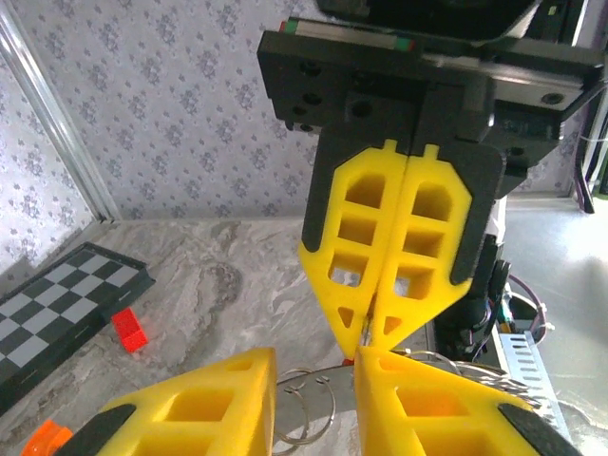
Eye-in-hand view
- distance camera to the spot at pixel (x=257, y=19): 62 cm
- distance camera to the spot at pixel (x=579, y=439): 37 cm
- distance camera to the spot at pixel (x=255, y=98): 71 cm
